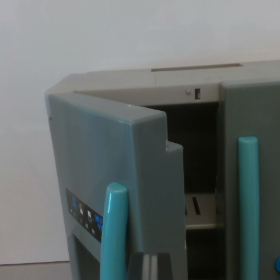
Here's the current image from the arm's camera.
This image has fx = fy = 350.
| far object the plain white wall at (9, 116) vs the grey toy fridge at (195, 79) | the plain white wall |
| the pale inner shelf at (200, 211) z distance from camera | 438 millimetres |
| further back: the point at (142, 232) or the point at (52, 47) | the point at (52, 47) |
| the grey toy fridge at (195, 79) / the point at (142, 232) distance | 193 millimetres |
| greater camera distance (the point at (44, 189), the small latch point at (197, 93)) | the point at (44, 189) |
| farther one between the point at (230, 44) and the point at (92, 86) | the point at (230, 44) |
